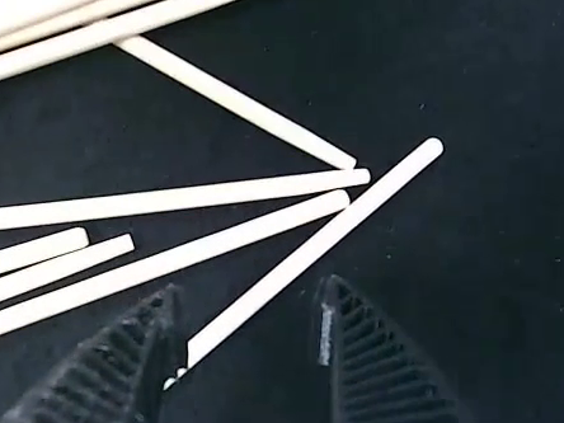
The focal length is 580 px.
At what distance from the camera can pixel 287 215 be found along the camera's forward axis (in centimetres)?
16.4

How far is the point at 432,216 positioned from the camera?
0.570ft

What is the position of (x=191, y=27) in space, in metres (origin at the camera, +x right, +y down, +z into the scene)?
(-0.026, -0.053, 0.167)

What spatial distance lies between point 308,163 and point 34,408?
0.336 ft

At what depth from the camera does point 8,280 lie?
0.146 meters

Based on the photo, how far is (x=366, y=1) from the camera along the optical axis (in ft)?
0.584

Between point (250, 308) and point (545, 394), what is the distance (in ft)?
0.291

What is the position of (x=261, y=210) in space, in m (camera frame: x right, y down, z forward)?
(-0.006, 0.000, 0.164)

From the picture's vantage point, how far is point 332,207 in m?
0.167

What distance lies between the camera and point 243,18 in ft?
0.560

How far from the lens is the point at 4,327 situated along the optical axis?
5.68 inches

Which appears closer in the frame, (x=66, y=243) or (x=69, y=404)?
(x=69, y=404)

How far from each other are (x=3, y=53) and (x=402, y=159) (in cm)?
11.7

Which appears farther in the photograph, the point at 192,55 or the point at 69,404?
the point at 192,55

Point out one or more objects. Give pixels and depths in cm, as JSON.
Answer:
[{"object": "chopstick", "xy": [337, 233], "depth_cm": 16.6}]

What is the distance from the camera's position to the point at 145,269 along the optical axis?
0.502ft

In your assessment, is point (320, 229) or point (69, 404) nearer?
point (69, 404)

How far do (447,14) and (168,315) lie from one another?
0.126 m
